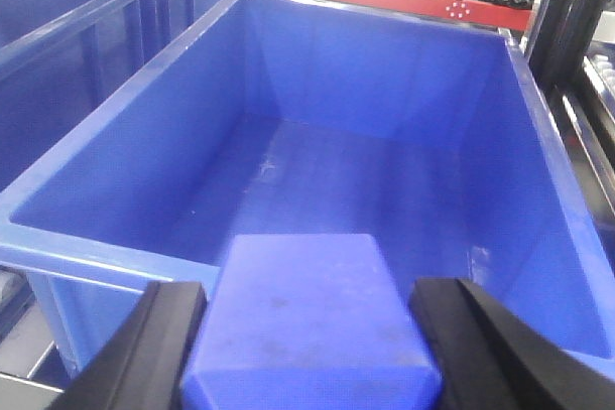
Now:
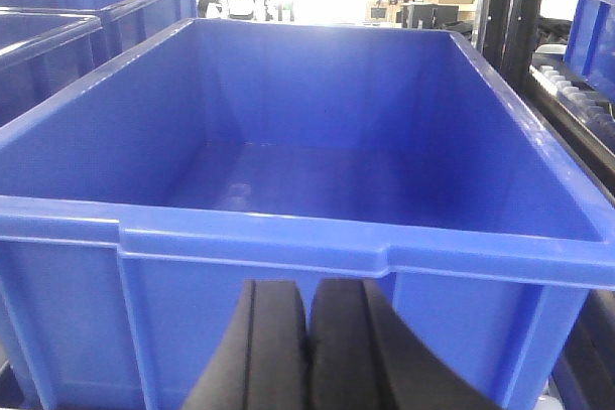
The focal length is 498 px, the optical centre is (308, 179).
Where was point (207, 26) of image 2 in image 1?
[256, 1]
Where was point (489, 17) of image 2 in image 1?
[551, 0]
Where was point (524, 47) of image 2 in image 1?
[583, 35]
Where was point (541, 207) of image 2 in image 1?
[561, 285]
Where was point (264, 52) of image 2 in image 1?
[311, 34]
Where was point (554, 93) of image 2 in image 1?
[601, 92]
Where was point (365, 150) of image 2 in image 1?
[399, 141]
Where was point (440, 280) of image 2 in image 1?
hidden
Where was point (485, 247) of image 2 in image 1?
hidden
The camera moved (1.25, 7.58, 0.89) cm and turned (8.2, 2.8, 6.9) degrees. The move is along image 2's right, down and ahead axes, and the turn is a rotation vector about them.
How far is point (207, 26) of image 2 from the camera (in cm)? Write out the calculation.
In image 1: (256, 1)
Lens distortion: small
Without the rotation = (256, 1) rotated by (-8.2, -2.8, -6.9) degrees = (218, 85)
Shift in y = 85 - 26 = 59 px
Pixels from centre = 85 - 179 = -94 px
Depth = (focal length * move down - pixels from centre * move ahead) / shift = (498 * 7.58 - (-94) * 0.89) / 59 = (3774.84 - (-83.66)) / 59 = 3858.5 / 59 = 65.4 cm
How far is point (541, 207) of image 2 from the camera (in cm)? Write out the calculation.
In image 1: (561, 285)
Lens distortion: small
Without the rotation = (561, 285) rotated by (-8.2, -2.8, -6.9) degrees = (555, 328)
Shift in y = 328 - 207 = 121 px
Pixels from centre = 328 - 179 = 149 px
Depth = (focal length * move down - pixels from centre * move ahead) / shift = (498 * 7.58 - 149 * 0.89) / 121 = (3774.84 - 132.61) / 121 = 3642.23 / 121 = 30.1 cm
